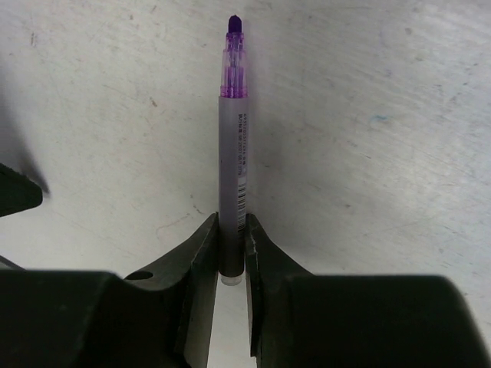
Prompt: gripper aperture needed for the uncapped purple pen?
Response: roughly 1.1 cm

Prompt: Need to know how long the uncapped purple pen is before moving on.
Response: roughly 11.1 cm

